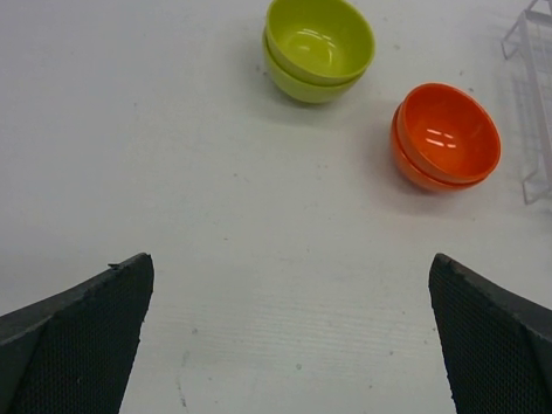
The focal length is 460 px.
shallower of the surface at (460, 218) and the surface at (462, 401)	The surface at (462, 401)
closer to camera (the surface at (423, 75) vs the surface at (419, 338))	The surface at (419, 338)
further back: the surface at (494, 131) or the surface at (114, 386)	The surface at (494, 131)
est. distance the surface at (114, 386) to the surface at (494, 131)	43.7 cm
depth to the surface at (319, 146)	48.5 cm
